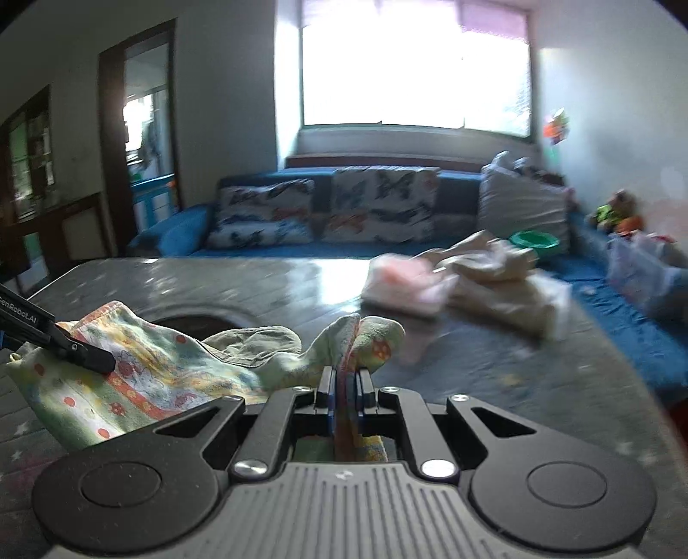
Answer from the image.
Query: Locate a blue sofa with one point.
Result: (267,245)
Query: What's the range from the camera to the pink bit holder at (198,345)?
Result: pink bit holder not visible
